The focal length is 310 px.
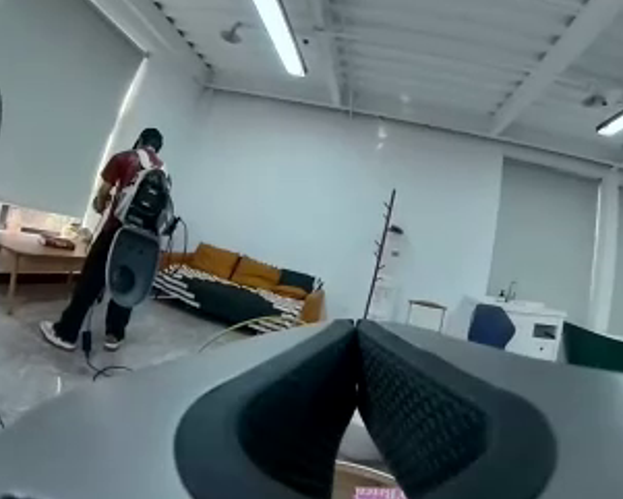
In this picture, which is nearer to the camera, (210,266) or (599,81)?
(599,81)

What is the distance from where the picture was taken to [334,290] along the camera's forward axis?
11.815 ft

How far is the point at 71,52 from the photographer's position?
7.015 ft

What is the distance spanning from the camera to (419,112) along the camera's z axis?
3.289 meters

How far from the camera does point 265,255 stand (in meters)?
3.746

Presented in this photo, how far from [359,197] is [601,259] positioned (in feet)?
10.763

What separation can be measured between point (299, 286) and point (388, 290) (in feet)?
3.186

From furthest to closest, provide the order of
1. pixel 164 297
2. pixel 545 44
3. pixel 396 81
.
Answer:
pixel 164 297, pixel 396 81, pixel 545 44

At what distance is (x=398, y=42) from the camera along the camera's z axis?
7.369ft

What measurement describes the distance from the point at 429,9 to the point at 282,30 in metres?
1.131

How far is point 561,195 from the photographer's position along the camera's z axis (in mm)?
3252

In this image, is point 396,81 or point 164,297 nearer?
point 396,81

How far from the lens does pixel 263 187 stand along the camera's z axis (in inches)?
148.17

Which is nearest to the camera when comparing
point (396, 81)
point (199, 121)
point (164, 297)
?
point (396, 81)

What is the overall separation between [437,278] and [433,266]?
145 millimetres

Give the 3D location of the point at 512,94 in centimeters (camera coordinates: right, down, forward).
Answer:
(201.4, -147.0, 247.1)

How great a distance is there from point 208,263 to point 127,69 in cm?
234.6

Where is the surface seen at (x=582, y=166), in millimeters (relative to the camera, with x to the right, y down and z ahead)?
(3531, -888, 3122)

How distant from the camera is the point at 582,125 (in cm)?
255.1

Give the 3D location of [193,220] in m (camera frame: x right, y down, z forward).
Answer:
(-1.485, -0.323, 3.898)

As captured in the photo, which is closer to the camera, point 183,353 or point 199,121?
point 183,353

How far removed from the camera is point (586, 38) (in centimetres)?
127.3

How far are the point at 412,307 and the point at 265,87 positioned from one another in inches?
124.27
